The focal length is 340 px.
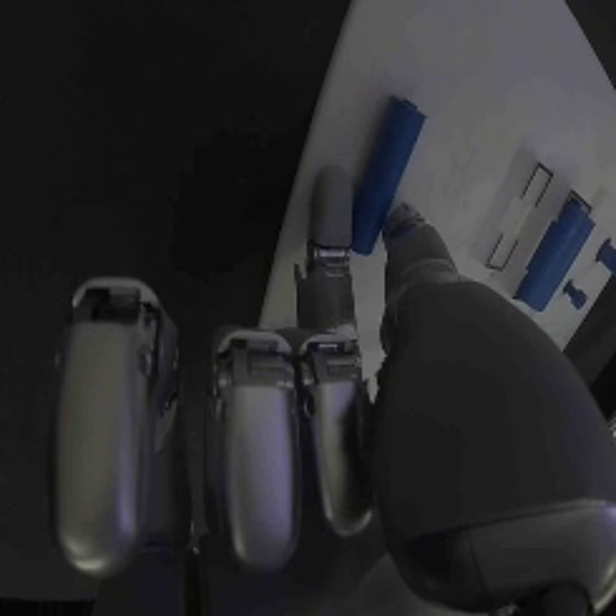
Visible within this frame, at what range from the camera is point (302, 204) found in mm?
131

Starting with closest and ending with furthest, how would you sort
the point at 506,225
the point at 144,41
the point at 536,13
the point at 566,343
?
1. the point at 144,41
2. the point at 536,13
3. the point at 506,225
4. the point at 566,343

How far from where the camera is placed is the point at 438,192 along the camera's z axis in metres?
0.15

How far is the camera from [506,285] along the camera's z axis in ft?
0.61

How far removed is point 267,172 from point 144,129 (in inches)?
1.79

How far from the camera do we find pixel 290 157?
0.12 meters

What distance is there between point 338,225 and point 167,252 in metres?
0.07

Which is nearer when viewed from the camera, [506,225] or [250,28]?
[250,28]

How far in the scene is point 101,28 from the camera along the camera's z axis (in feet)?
0.26

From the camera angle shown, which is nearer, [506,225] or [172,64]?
[172,64]

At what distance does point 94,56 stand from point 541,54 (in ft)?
0.61

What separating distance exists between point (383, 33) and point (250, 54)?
1.84 inches

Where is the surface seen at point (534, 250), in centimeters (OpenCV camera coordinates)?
(13.7, -2.8, 17.4)

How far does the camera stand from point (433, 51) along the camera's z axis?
0.11 m

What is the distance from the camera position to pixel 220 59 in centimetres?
9.6

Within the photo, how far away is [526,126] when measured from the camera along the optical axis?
0.14m

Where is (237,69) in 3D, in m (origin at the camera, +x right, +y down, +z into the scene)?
(-0.025, -0.061, 0.099)

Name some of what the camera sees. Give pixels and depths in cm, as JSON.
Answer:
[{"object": "bar", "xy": [380, 179], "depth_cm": 12.0}]
